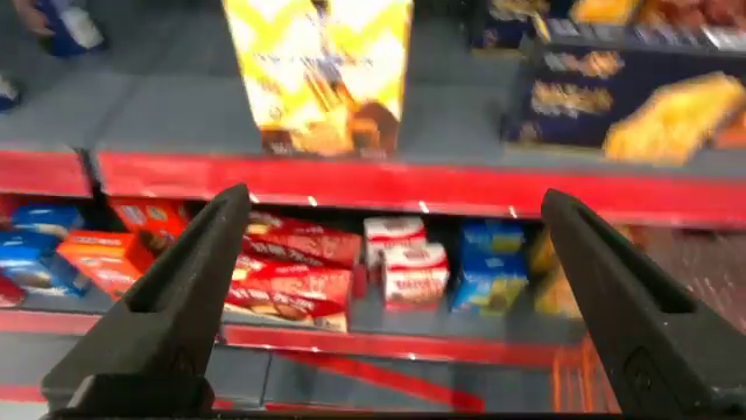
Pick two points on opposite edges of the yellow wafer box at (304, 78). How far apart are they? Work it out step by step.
Real size: about 11.3 cm
Edges: (243, 78), (405, 78)
Size in pixels = 405 - 243 = 162 px
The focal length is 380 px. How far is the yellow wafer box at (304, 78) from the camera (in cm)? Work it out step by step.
Depth = focal length * real size / size in pixels = 380 * 11.3 / 162 = 26.5 cm
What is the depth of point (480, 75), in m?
0.416
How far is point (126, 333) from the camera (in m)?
0.069
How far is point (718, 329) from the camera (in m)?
0.071
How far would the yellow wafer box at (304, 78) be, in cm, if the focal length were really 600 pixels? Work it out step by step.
Depth = focal length * real size / size in pixels = 600 * 11.3 / 162 = 41.9 cm
